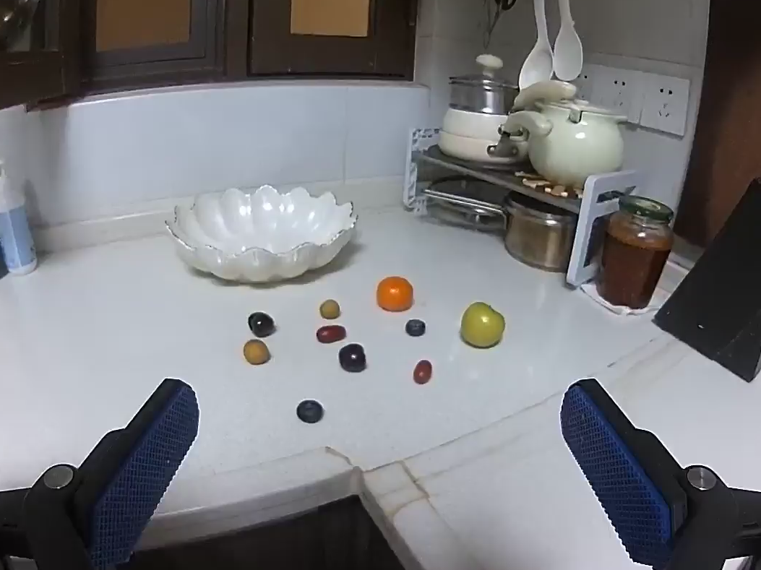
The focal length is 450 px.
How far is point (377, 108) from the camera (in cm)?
83.6
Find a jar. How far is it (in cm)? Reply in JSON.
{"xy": [634, 250], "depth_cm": 51.7}
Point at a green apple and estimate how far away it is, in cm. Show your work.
Location: (483, 324)
Edge pixels: (482, 302), (482, 348)
Apparent size = 348 - 302 = 46 px
True size ~ 4.9 cm
Depth = focal length * true size / apparent size = 450 * 4.9 / 46 = 47.9 cm
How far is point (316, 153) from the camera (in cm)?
81.6
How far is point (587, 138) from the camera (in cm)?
58.0
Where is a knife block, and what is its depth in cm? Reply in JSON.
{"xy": [749, 279], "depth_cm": 38.1}
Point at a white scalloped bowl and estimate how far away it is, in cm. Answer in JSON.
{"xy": [260, 233], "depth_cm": 72.0}
